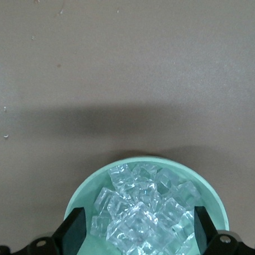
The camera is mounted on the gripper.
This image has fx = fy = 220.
Relative to the gripper, the mint-green bowl @ (83, 193) is on the left.
In end-effector coordinates, the vertical delta from the gripper's pointing axis to the mint-green bowl @ (83, 193) is 1 cm up.
